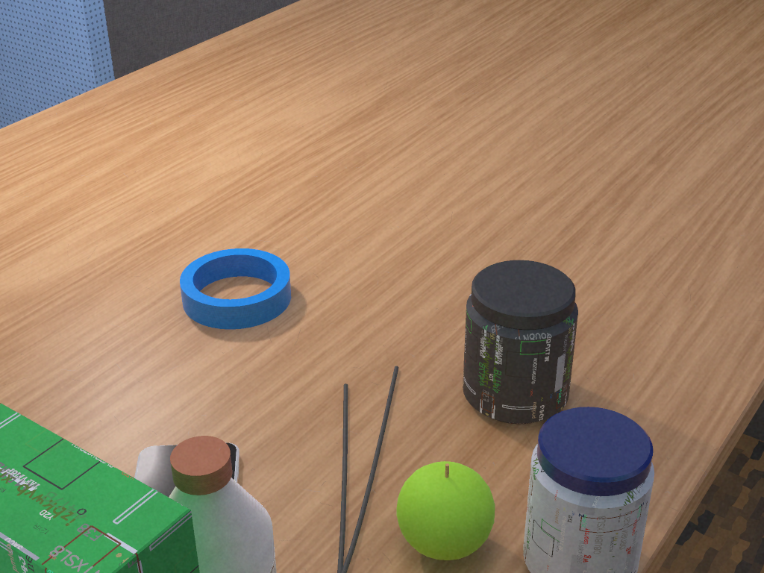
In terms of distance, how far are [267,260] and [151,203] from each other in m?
0.21

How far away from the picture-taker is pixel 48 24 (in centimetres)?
174.2

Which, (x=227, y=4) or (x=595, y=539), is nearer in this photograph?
(x=595, y=539)

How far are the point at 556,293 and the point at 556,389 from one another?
2.99 inches

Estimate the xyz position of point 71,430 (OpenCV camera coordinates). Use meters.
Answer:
(-0.240, 0.112, 0.835)

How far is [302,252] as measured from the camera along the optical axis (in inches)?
41.70

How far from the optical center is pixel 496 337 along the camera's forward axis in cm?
79.5

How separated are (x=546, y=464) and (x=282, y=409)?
270mm

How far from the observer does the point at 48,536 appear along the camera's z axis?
0.45 m

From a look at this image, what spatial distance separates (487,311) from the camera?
2.606 feet

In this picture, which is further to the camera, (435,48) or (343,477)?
(435,48)

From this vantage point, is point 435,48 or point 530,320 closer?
point 530,320

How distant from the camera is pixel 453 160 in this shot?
1230 mm

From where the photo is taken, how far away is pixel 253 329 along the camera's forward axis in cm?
94.9

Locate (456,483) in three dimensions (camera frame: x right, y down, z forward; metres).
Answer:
(0.048, 0.127, 0.698)

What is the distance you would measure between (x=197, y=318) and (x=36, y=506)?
0.50 meters

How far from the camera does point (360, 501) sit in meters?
0.77
